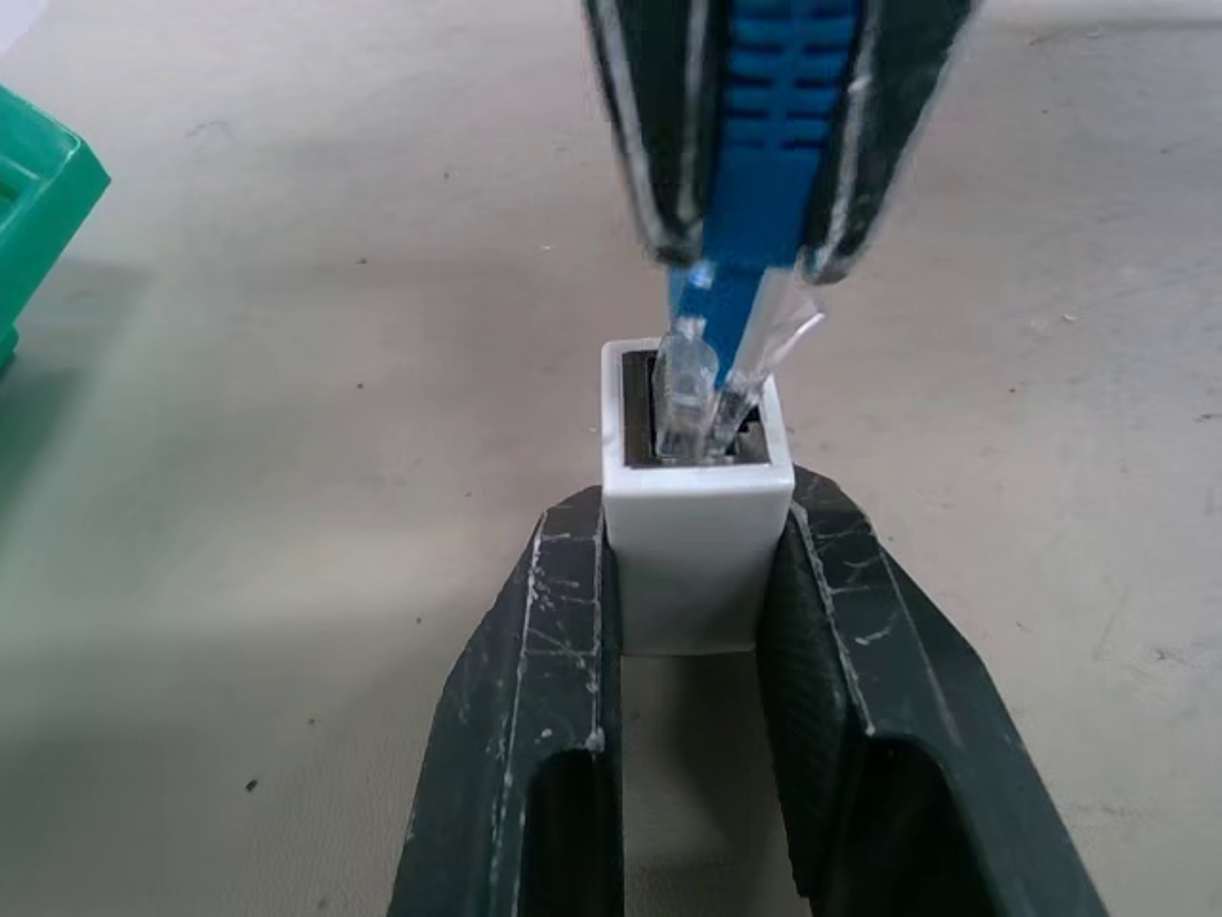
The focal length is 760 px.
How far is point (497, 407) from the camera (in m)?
0.11
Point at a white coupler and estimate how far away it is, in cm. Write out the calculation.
Position in the image: (692, 545)
Edges: (602, 498), (791, 493)
Size in the image = sqrt((791 - 602)^2 + (498 - 493)^2) = 189 px
Actual size: about 1.8 cm
Distance = focal length * actual size / size in the image = 760 * 1.8 / 189 = 7.2 cm
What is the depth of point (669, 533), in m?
0.08
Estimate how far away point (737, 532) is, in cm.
7.6
